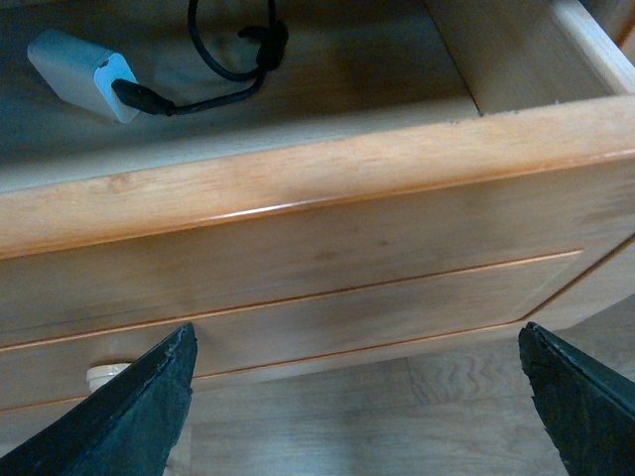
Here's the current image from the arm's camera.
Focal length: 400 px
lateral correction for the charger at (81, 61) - left
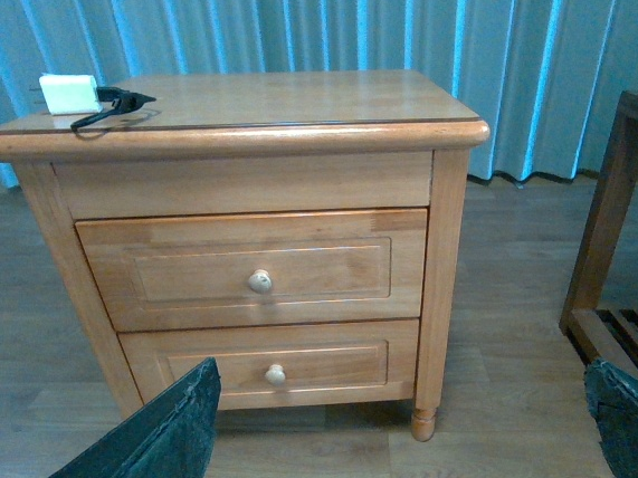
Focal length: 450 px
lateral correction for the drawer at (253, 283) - left
